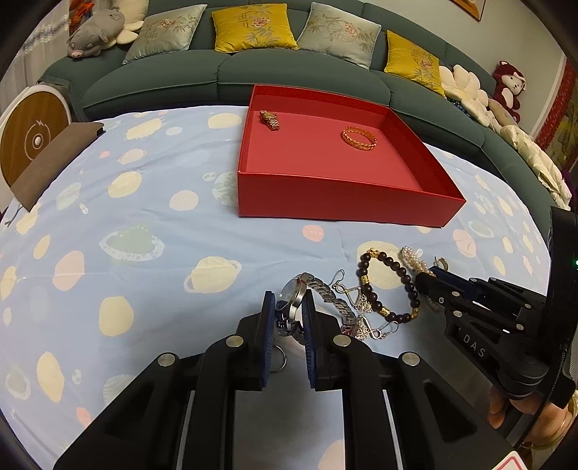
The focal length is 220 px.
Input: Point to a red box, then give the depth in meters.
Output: 336,197, 0.181 m
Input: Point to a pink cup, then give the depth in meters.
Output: pink cup not found
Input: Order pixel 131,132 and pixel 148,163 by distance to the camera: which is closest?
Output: pixel 148,163
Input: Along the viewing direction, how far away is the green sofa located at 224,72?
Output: 0.636 m
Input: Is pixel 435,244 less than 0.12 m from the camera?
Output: no
